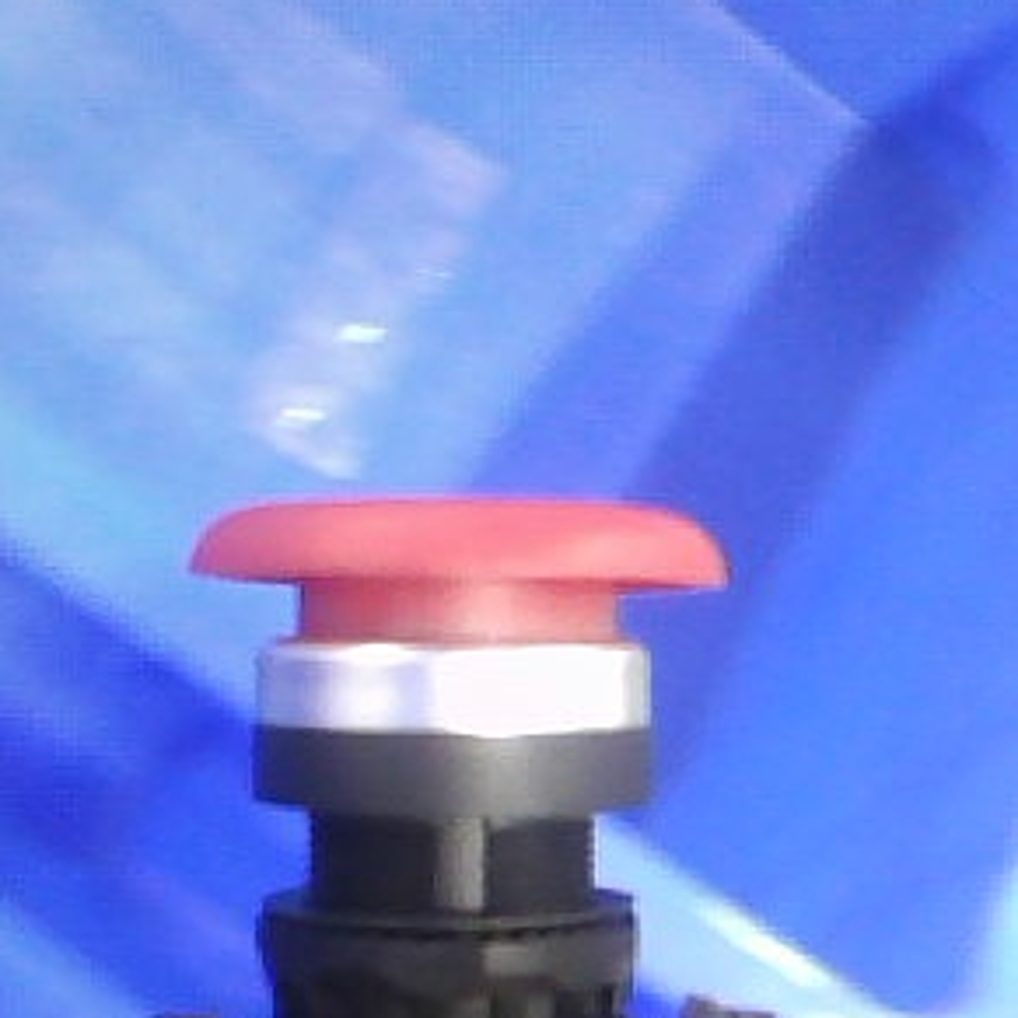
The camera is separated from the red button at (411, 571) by 112 mm.
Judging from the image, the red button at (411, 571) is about 36 mm long.
